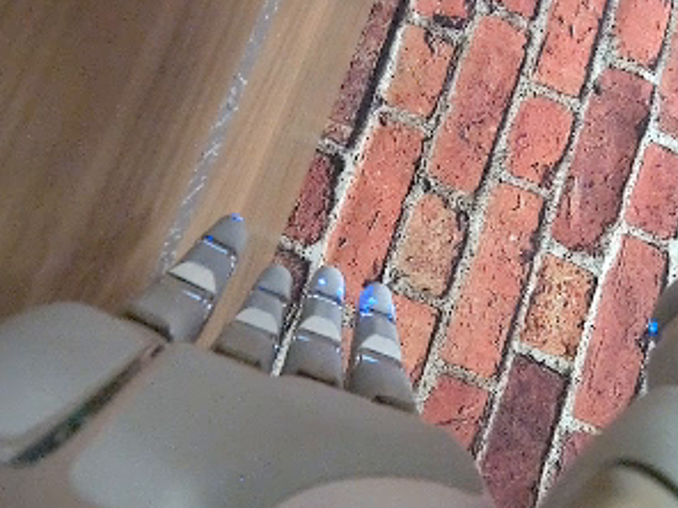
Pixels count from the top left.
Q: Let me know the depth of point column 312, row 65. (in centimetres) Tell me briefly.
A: It's about 37.5 centimetres away.
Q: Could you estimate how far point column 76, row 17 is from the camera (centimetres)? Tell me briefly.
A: The depth is 13.2 centimetres.
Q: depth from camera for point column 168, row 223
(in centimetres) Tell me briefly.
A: It's about 23.0 centimetres away.
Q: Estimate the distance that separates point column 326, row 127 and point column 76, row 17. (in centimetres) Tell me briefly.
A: My estimate is 39.2 centimetres.
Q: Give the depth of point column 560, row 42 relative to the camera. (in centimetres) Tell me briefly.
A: I'd say 52.5 centimetres.
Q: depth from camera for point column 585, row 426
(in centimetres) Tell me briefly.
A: I'd say 47.8 centimetres.
